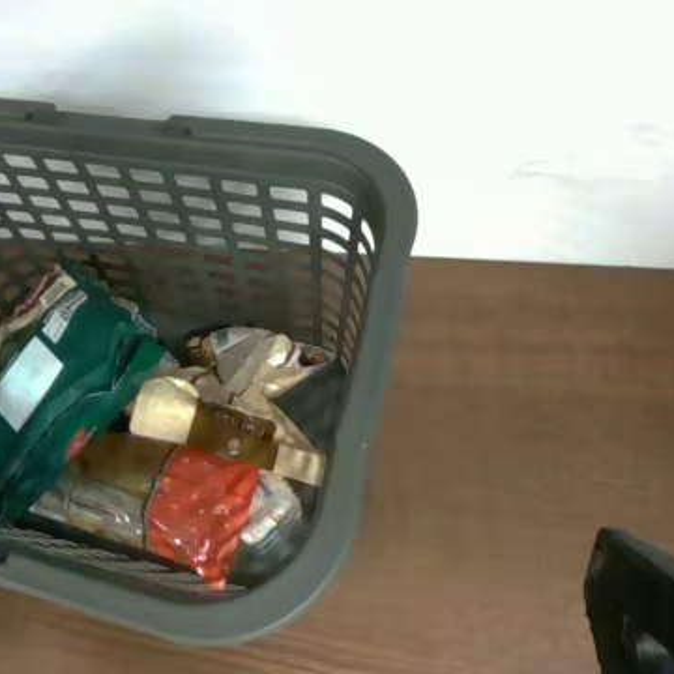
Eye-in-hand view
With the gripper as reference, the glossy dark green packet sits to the left.
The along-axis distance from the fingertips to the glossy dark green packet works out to 32.2 centimetres.
